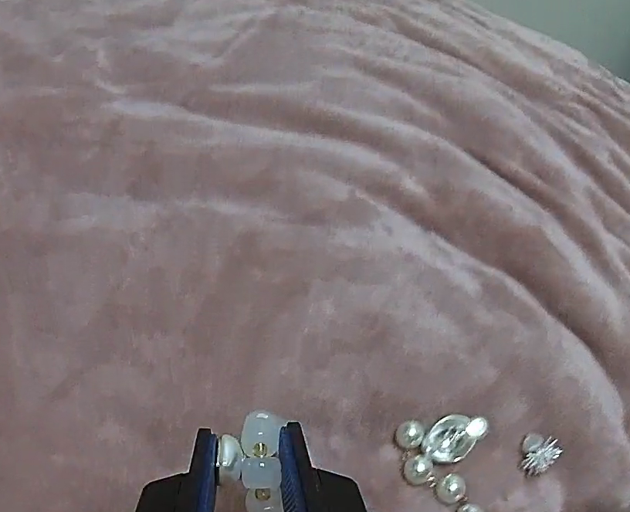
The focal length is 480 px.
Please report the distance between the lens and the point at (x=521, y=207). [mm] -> 279
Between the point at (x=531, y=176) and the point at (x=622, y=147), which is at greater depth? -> point at (x=622, y=147)
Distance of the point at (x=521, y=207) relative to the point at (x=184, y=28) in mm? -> 311
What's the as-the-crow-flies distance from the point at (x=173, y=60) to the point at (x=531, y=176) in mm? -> 278
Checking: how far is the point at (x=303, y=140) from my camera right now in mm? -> 291
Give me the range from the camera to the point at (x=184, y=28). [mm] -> 379
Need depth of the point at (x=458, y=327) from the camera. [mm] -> 215
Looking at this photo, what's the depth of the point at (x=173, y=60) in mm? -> 343
